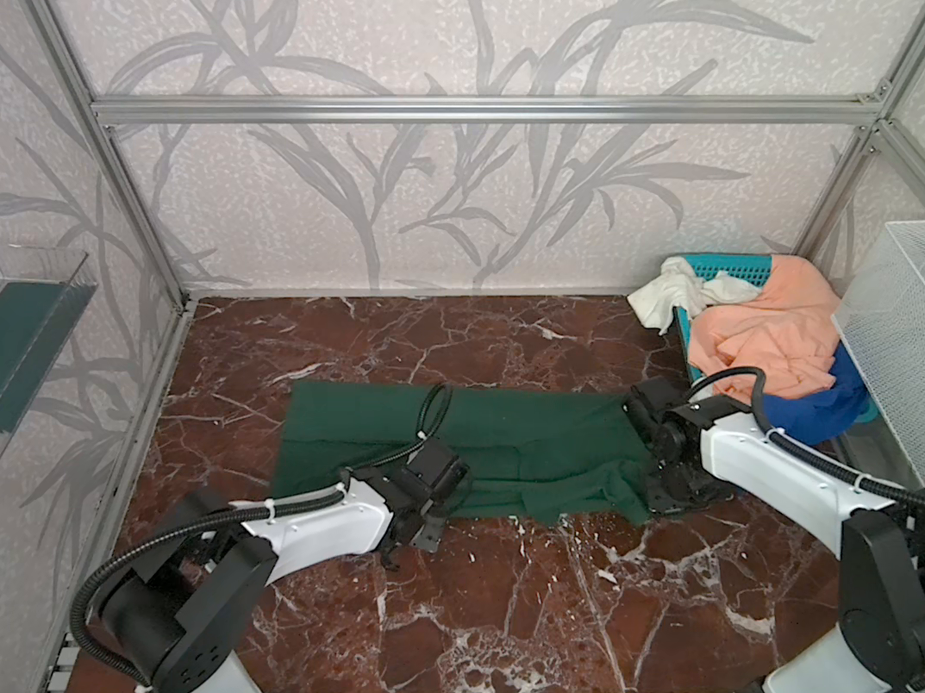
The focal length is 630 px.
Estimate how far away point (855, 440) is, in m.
1.08
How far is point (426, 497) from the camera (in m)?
0.72
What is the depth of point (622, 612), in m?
0.86
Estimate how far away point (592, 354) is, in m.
1.16
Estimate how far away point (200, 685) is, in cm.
48.2
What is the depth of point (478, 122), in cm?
101.2
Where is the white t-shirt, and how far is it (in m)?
(676, 292), 1.094 m
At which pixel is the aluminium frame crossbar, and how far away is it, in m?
(815, 110), 0.971 m
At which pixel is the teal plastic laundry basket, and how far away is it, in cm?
(758, 267), 116.7 cm
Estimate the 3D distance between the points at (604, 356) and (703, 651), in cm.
50.1
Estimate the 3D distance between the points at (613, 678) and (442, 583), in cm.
24.9
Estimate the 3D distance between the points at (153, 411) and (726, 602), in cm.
95.0
